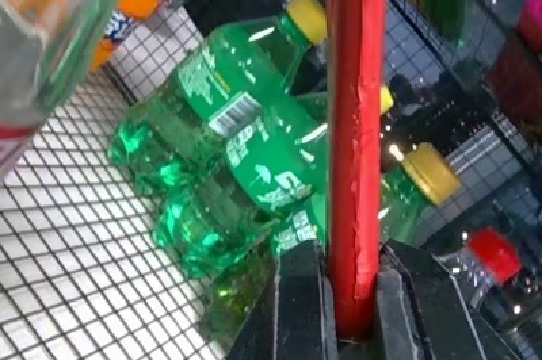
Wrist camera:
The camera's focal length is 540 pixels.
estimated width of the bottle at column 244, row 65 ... 5 cm
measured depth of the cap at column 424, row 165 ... 27 cm
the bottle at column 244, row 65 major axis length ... 15 cm
